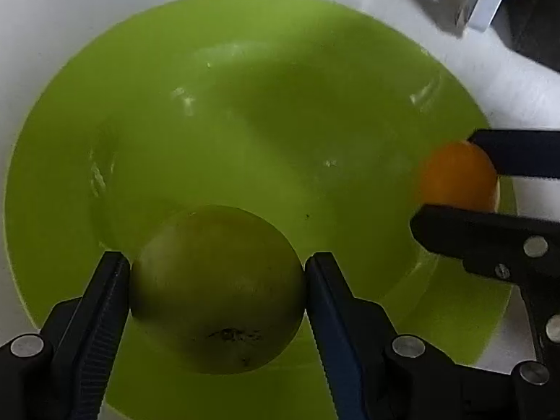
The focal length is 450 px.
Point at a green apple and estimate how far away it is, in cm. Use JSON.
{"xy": [217, 291], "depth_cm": 10.0}
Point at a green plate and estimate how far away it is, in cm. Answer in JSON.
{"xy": [222, 62], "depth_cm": 22.4}
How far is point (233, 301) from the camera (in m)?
0.10
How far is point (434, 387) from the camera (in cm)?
6.1
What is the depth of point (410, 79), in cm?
20.9
